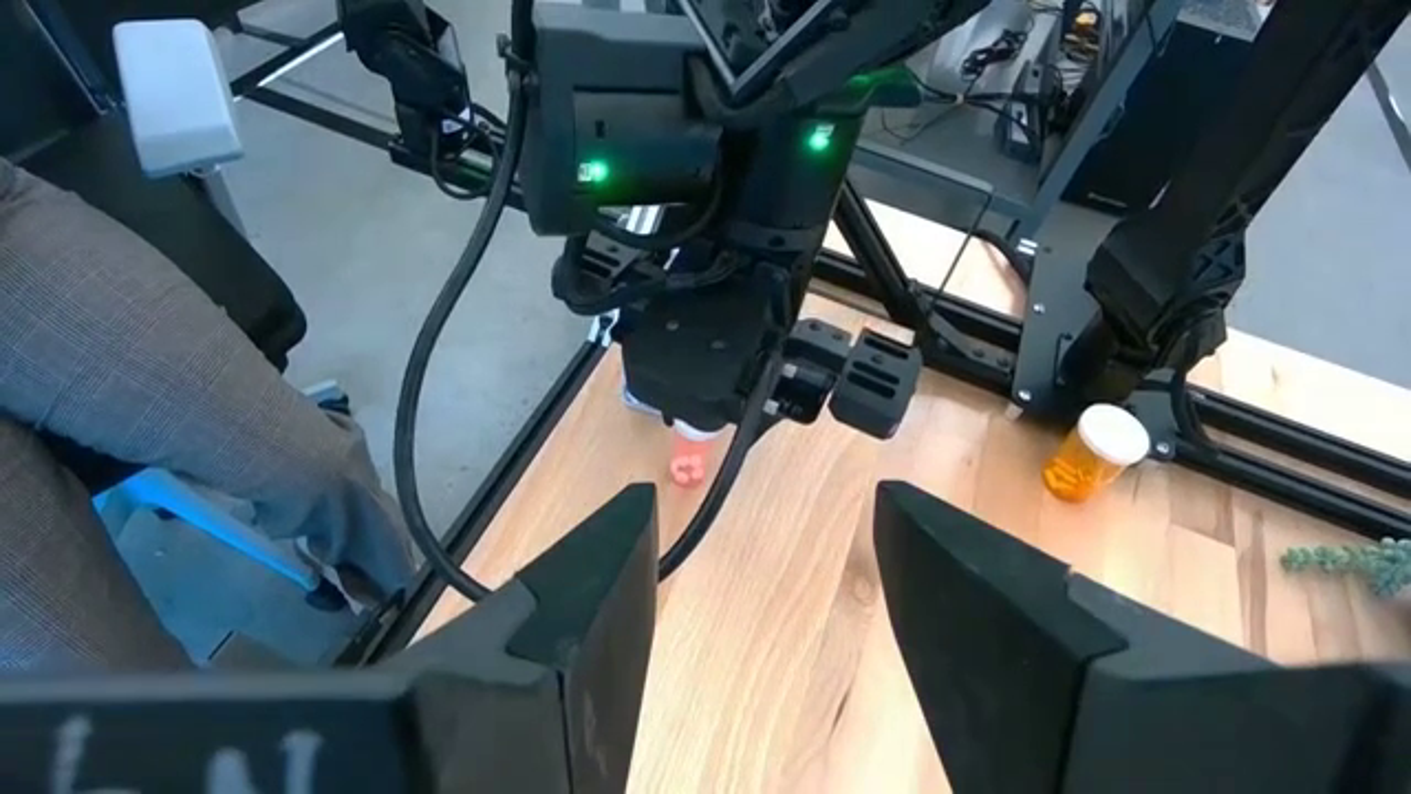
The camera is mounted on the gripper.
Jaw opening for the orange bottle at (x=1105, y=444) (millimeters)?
44 millimeters
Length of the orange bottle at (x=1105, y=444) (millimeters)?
77 millimeters
